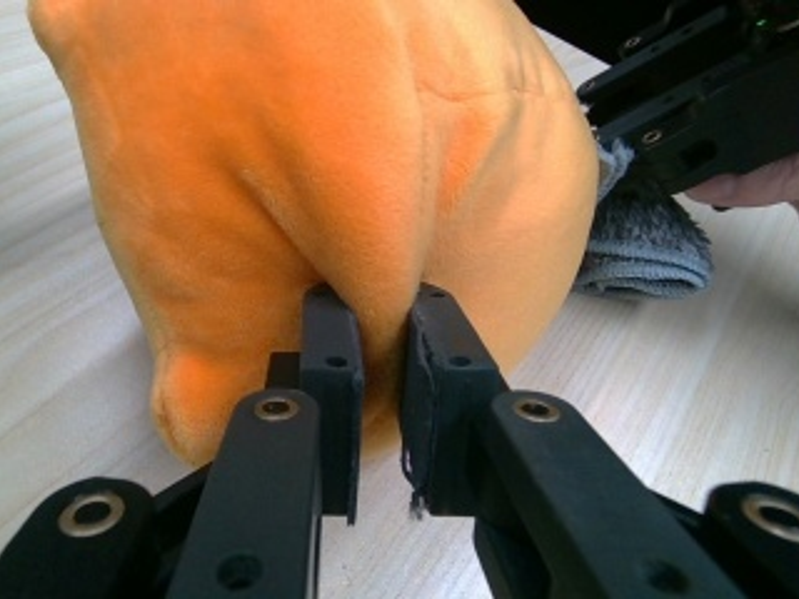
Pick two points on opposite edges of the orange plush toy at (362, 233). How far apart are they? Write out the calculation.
Physical size: about 10.5 cm
Edges: (103, 233), (588, 233)
Size in pixels = 588 - 103 = 485 px
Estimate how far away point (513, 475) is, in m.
0.063
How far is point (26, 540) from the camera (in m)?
0.053
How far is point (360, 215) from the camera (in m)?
0.086
